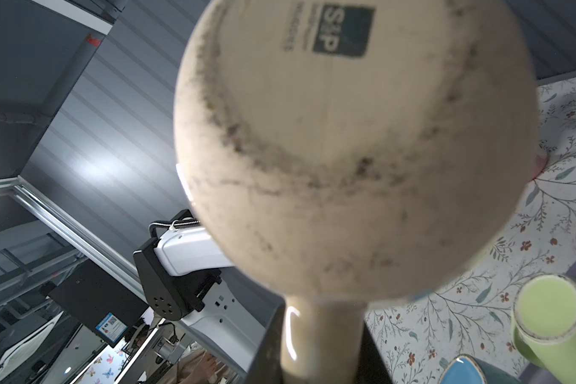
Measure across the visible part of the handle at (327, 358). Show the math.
True size ≈ 1.8 cm
Opposite edges: (280, 355), (358, 361)
Size in the image = sqrt((358 - 280)^2 + (361 - 355)^2) = 78 px
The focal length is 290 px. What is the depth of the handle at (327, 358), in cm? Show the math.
Distance from the camera = focal length * true size / size in the image = 290 * 1.8 / 78 = 6.7 cm
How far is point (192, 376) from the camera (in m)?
1.228
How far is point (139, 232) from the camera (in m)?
0.795
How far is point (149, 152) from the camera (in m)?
0.772
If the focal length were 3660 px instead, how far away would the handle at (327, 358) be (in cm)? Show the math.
Distance from the camera = focal length * true size / size in the image = 3660 * 1.8 / 78 = 84.5 cm
